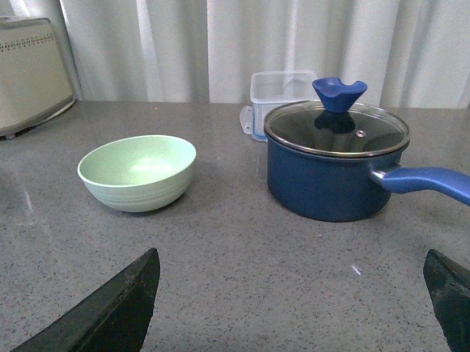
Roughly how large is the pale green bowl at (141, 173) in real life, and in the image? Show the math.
Actual size ~ 12.3 cm
Opposite edges: (78, 173), (192, 173)
Size in the image = 192 - 78 = 114 px
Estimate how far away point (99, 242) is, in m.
0.337
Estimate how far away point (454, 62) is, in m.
0.684
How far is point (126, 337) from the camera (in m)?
0.080
